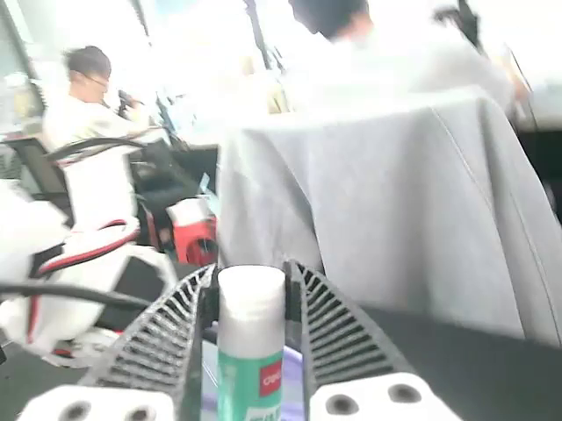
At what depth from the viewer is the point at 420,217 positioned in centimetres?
52.2

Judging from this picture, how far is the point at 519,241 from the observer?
46.5 centimetres

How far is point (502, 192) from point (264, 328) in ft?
1.43

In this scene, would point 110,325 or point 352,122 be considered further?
point 352,122

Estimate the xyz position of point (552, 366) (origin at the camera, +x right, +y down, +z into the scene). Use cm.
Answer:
(25.3, 14.7, 36.3)

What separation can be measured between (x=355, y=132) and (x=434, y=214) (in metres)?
0.15

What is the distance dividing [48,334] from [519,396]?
37.1cm

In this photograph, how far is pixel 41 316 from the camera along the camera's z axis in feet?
0.55

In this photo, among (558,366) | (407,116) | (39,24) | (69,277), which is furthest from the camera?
(39,24)

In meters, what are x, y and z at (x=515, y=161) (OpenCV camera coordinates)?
(0.271, -0.050, 0.454)

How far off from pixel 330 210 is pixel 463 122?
0.21 meters

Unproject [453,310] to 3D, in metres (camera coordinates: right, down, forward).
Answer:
(0.227, 0.134, 0.513)

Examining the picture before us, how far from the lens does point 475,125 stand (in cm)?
46.4

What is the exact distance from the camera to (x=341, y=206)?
1.877 feet

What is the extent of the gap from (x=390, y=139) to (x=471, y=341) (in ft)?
0.84

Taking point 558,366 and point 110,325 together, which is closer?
point 110,325

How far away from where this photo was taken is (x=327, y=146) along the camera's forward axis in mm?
563

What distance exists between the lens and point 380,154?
527 millimetres

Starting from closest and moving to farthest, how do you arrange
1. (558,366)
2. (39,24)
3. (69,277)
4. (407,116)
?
1. (69,277)
2. (558,366)
3. (407,116)
4. (39,24)

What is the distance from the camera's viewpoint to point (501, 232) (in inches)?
18.53

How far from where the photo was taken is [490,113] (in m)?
0.45

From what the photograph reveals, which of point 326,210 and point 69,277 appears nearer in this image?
point 69,277

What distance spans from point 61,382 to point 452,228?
53.2 cm
